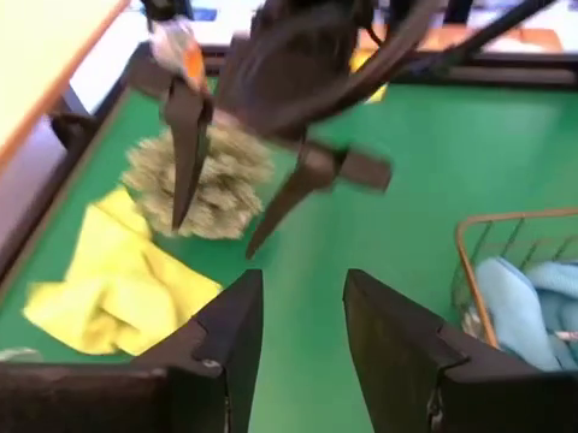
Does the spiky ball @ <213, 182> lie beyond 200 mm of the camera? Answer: yep
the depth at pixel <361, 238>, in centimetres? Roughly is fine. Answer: Pixel <361, 238> sits about 47 cm away.
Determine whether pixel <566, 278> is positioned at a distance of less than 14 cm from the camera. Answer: nope
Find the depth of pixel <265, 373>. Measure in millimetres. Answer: Depth: 382 mm.
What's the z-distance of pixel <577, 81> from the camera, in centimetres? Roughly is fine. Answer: Somewhere near 59 cm.
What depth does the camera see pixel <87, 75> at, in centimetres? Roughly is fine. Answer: The camera is 70 cm from pixel <87, 75>.
